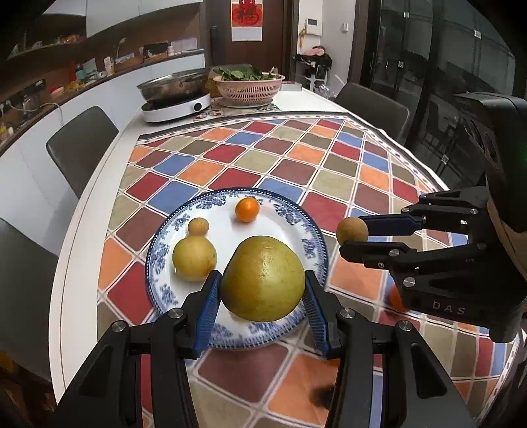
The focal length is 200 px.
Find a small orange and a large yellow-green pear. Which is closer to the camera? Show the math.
Small orange: at (247, 209), depth: about 25.6 cm
Large yellow-green pear: at (263, 278), depth: about 8.6 cm
Depths: 8.6 < 25.6
Closer to the camera: large yellow-green pear
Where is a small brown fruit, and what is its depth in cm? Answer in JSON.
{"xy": [198, 226], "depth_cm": 24.1}
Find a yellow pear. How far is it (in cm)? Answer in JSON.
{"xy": [194, 258], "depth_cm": 18.8}
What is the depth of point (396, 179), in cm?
36.0
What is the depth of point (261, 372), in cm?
15.4
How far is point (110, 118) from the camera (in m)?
1.136
